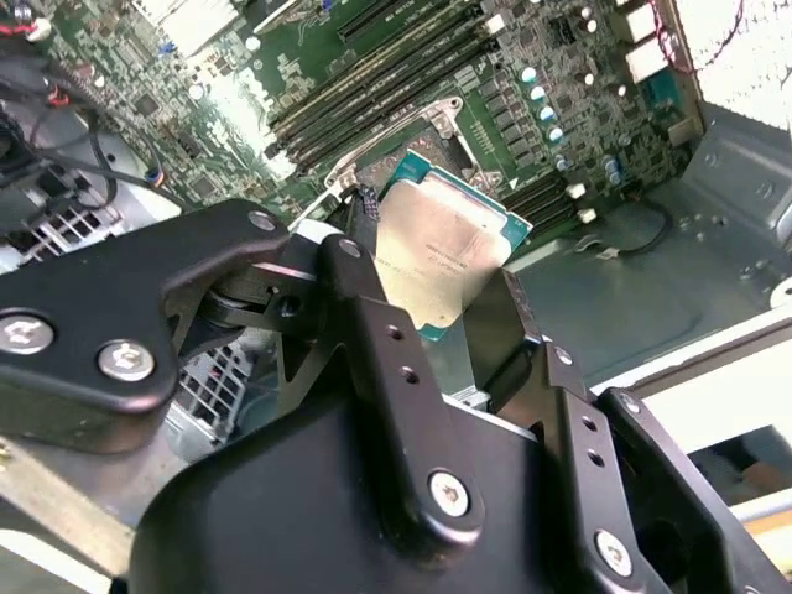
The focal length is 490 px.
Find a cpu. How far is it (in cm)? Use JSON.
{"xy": [438, 254], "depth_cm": 15.4}
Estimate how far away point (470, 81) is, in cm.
29.5
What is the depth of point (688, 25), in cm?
24.0
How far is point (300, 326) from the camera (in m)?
0.110
